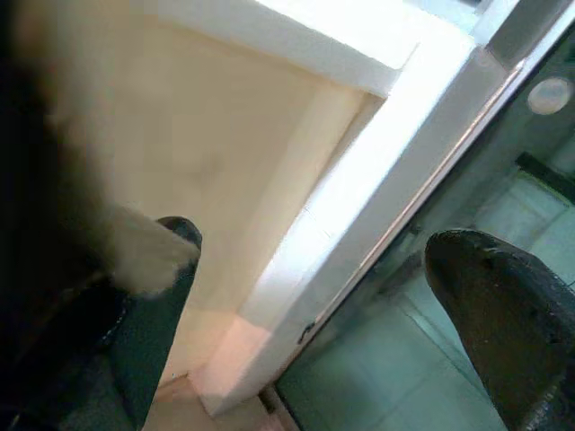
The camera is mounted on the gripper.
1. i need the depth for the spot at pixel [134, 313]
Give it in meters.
Looks like 0.061 m.
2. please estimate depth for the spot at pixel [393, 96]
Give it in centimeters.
I'd say 43.7 cm.
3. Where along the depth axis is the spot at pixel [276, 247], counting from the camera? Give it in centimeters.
I'd estimate 62.0 cm.
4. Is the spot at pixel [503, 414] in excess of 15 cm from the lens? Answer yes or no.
No
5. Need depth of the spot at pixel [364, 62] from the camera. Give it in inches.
It's roughly 15.4 in from the lens.
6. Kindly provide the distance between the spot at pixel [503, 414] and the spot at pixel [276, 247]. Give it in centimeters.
Looks like 55.5 cm.
